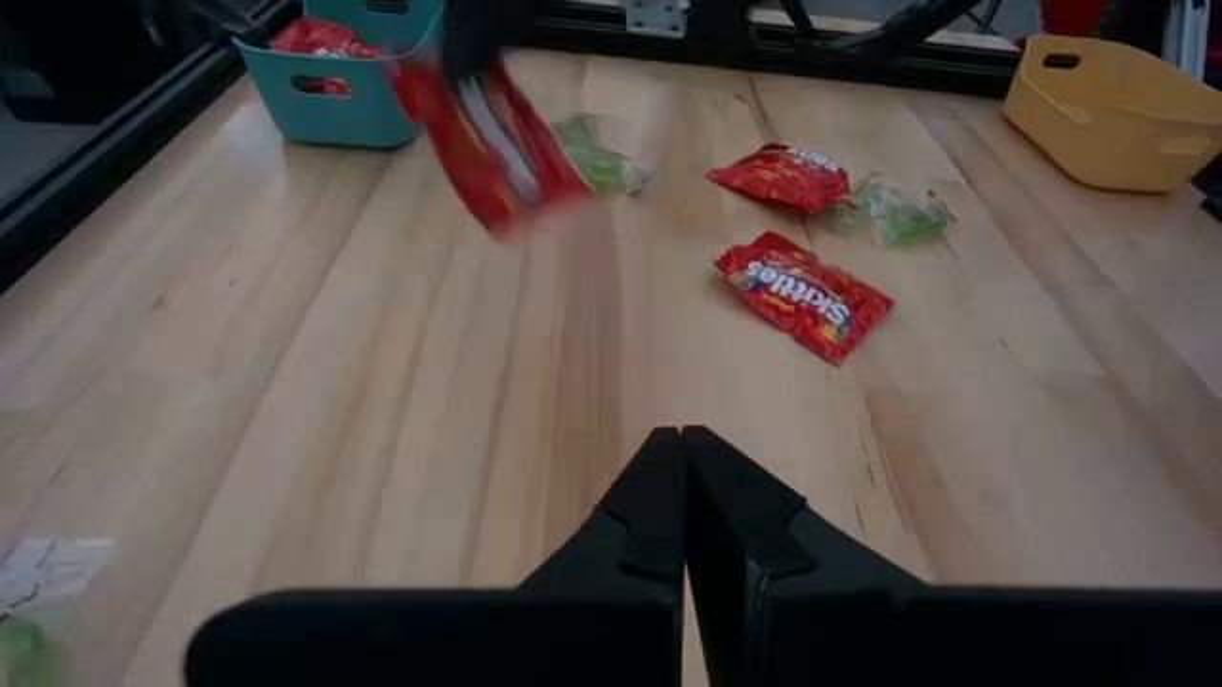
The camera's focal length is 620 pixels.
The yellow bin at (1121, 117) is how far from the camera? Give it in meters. ~0.413 meters
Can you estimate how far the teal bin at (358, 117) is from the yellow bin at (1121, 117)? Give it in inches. ~19.5 inches
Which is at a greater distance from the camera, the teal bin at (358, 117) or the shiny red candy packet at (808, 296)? the teal bin
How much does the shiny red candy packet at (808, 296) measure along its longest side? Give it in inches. ~3.2 inches
